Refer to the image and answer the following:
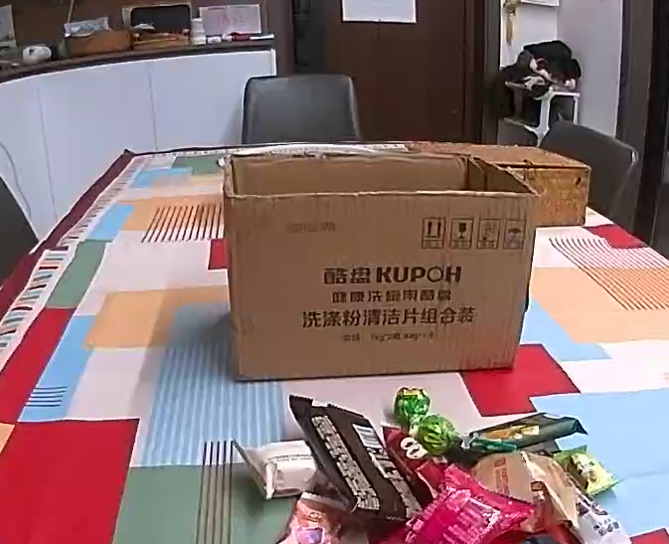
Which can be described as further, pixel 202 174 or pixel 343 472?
pixel 202 174

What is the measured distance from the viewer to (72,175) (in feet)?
7.057

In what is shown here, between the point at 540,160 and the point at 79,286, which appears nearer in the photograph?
the point at 79,286

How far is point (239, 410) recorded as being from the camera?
433mm

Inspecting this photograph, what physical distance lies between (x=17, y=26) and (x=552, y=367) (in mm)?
2491

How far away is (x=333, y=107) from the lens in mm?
1980

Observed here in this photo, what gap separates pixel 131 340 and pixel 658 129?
6.784ft

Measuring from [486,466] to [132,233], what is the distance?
24.32 inches

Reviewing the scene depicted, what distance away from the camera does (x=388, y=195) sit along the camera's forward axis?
418 mm

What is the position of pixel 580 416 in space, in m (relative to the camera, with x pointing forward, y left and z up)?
(0.430, -0.189, -0.102)

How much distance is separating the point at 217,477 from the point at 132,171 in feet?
3.132

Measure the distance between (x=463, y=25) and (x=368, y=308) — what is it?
8.285 feet

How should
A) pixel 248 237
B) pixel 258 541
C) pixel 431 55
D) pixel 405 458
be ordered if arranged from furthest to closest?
pixel 431 55, pixel 248 237, pixel 405 458, pixel 258 541

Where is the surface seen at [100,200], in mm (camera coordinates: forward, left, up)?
(976, 388, 129)

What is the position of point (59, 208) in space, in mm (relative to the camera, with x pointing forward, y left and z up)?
(2174, 1042, 270)

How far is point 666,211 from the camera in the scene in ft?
6.526

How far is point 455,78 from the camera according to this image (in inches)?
106.25

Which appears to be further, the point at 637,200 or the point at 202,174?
the point at 637,200

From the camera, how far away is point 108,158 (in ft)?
7.066

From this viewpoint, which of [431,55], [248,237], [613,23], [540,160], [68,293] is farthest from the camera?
[431,55]

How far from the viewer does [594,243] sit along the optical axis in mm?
808

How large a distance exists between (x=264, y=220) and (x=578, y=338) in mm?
321

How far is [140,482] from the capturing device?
1.161ft
